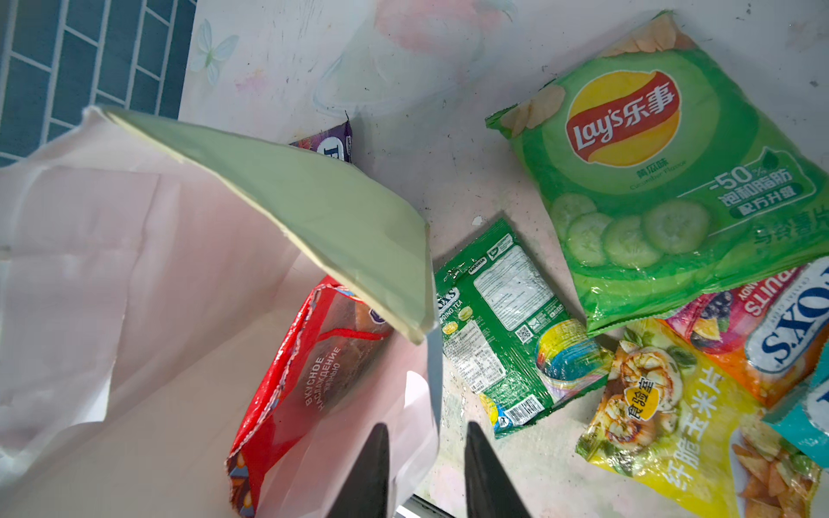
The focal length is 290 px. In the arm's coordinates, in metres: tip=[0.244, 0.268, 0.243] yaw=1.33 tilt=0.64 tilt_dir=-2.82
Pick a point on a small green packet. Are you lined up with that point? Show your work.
Small green packet: pixel (519, 349)
Spot straight below the gripper: (497, 339)
Gap right in the image ≈ 0.020 m
Gap up in the image ≈ -0.007 m
Image right, in the arm's axes = (cos(yaw), sin(yaw)) = (cos(1.33), sin(1.33)) = (0.238, 0.971)
Image up, in the arm's axes = (-sin(yaw), cos(yaw)) = (-0.971, 0.238)
Move = gap right · image right + gap up · image up = 0.020 · (0.238, 0.971) + (-0.007) · (-0.971, 0.238) = (0.012, 0.018) m
Goal = tip + move = (0.244, 0.268) + (0.012, 0.018) = (0.256, 0.286) m
Distance to move = √(0.012² + 0.018²) = 0.022 m
Lined up (within 0.02 m)? 0.022 ≥ 0.02, so no
